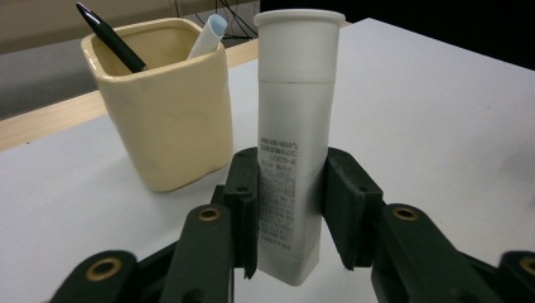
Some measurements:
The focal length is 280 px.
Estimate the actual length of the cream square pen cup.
12.9 cm.
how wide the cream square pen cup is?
8.2 cm.
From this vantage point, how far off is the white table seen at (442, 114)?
33.5 cm.
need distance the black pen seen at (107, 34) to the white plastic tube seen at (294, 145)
18.1 cm.
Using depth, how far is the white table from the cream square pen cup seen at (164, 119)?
32.4 cm.
